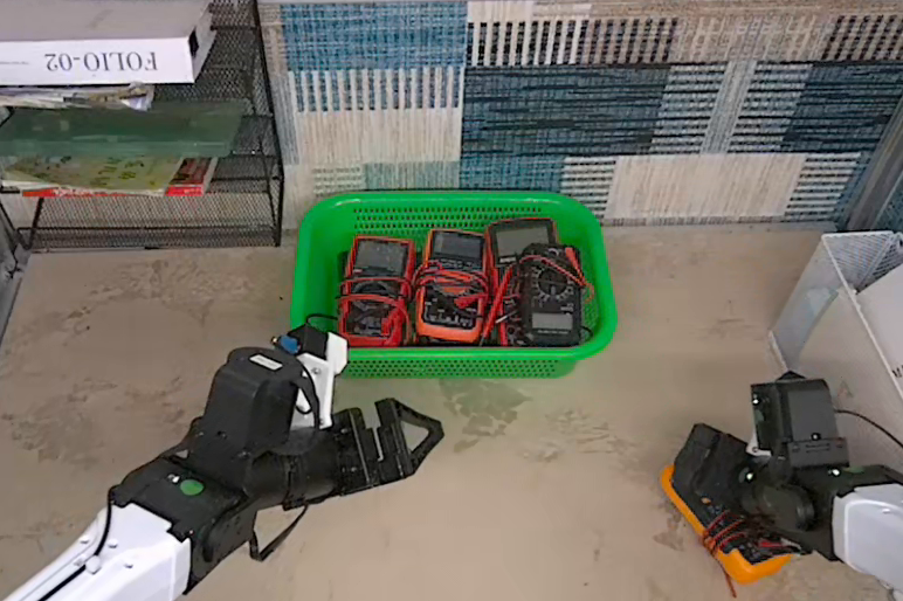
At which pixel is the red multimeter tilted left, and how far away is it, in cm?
(379, 274), 108.3 cm
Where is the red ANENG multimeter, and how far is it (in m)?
(514, 239), 1.085 m
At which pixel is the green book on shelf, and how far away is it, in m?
(73, 147), 0.955 m
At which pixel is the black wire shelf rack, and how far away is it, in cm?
(250, 194), 103.4 cm
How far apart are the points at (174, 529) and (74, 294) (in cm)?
70.3
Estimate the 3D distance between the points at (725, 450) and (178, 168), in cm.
67.6
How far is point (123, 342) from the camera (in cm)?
116.2
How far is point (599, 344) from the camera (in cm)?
99.5
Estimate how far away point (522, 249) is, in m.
1.027
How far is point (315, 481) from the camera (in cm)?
70.3
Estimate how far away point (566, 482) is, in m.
1.004
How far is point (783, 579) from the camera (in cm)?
91.8
